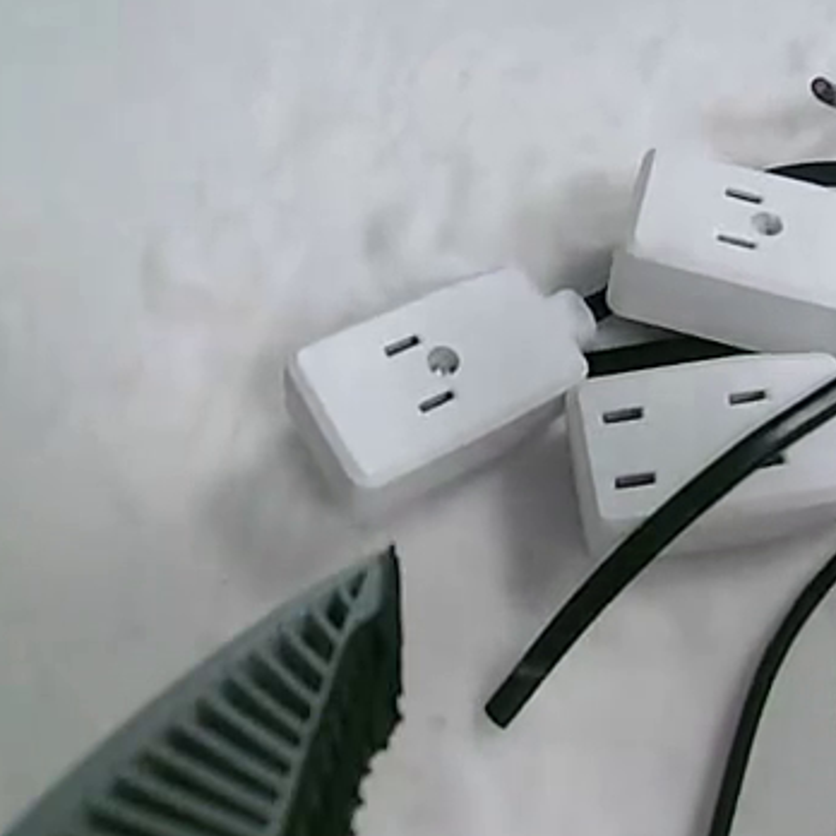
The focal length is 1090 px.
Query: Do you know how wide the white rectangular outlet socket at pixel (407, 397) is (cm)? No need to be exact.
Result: About 3 cm.
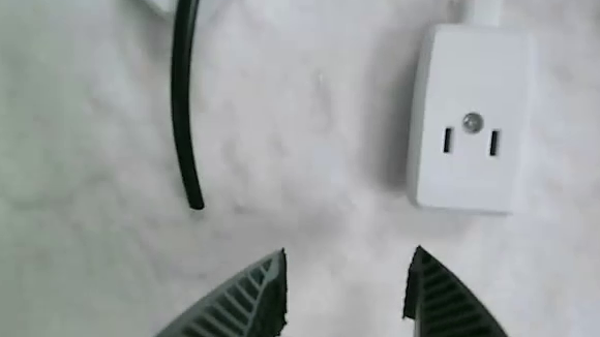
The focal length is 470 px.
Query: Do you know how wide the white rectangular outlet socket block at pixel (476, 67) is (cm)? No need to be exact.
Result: About 3 cm.
